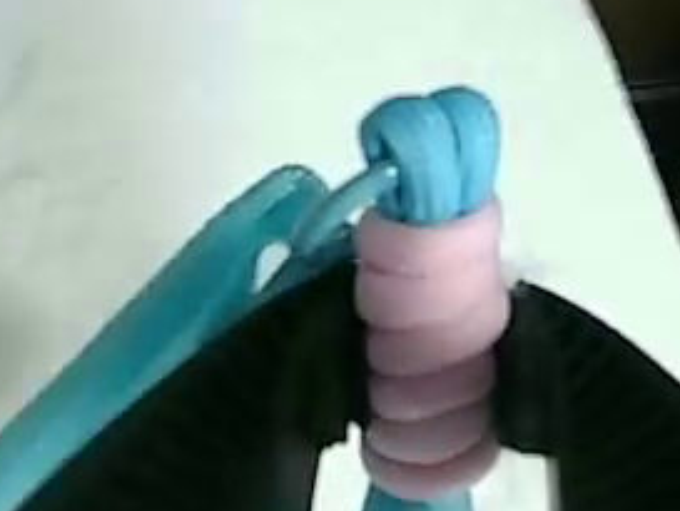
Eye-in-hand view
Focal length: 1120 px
Less than 32 centimetres from the camera: is that where the surface at [509, 337] is?
=> Yes
What's the depth of the surface at [207, 405] in this frame, in cm?
=> 11.8
Which is further into the scene, the surface at [347, 53] or the surface at [105, 509]?
=> surface at [347, 53]
Give the depth of the surface at [163, 220] relative to the camera. Give it in cm.
=> 42.6
For this image, determine the depth of the surface at [609, 250]. Give it in cm.
=> 52.8
Give me the range from the camera to the surface at [524, 210]. Give it in cm.
=> 51.2
